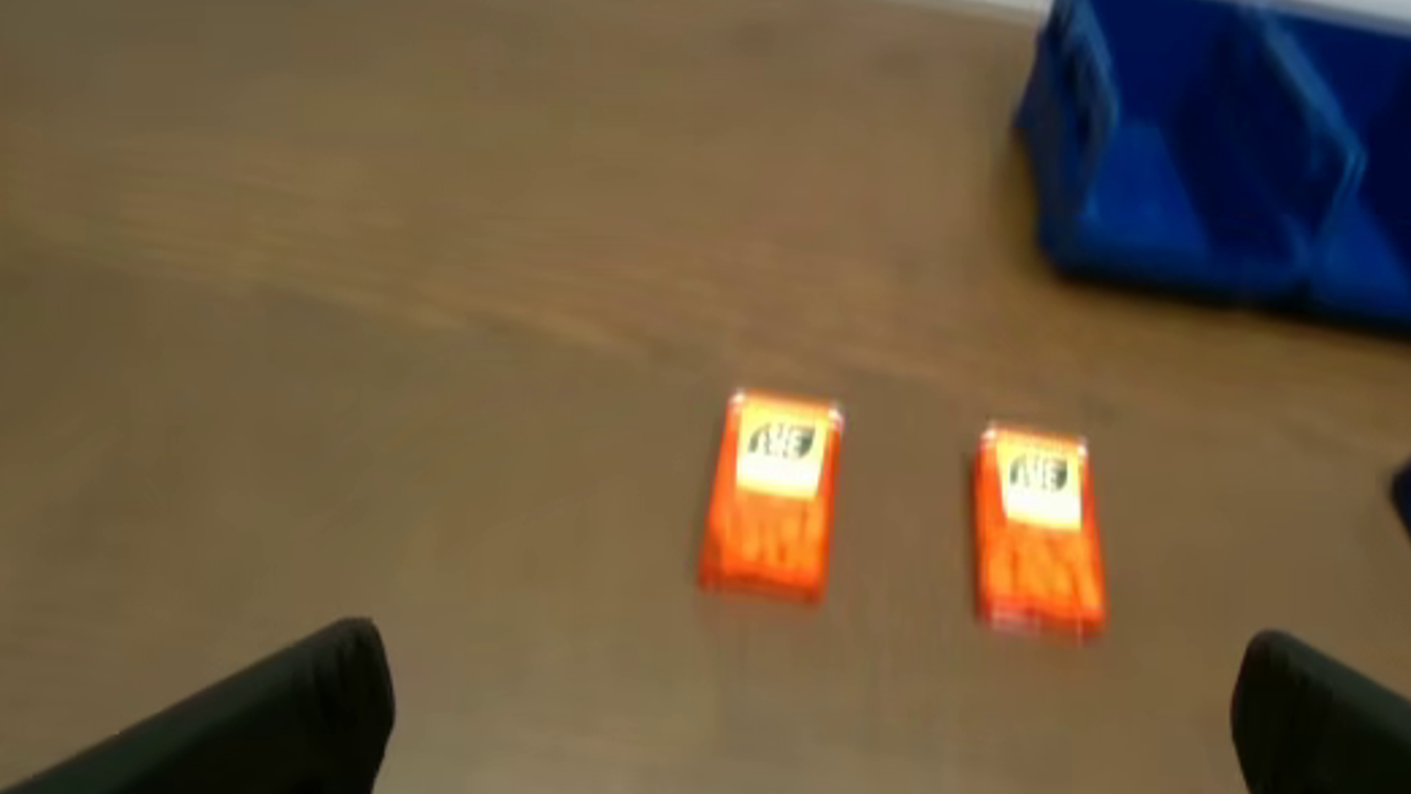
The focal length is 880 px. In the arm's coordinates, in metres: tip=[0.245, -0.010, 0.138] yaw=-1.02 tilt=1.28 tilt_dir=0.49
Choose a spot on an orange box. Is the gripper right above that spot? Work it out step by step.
Orange box: at (767, 529)
Spot straight below the gripper: below the image
Gap right in the image ≈ 0.007 m
Gap up in the image ≈ 0.109 m
Image right, in the arm's axes = (cos(yaw), sin(yaw)) = (cos(-1.02), sin(-1.02)) = (0.523, -0.852)
Image up, in the arm's axes = (-sin(yaw), cos(yaw)) = (0.852, 0.523)
Move = gap right · image right + gap up · image up = 0.007 · (0.523, -0.852) + 0.109 · (0.852, 0.523) = (0.097, 0.051) m
New position = tip + move = (0.245, -0.010) + (0.097, 0.051) = (0.342, 0.041) m
Length of the move = √(0.097² + 0.051²) = 0.110 m
Lined up (within 0.02 m)? 0.110 ≥ 0.02, so no
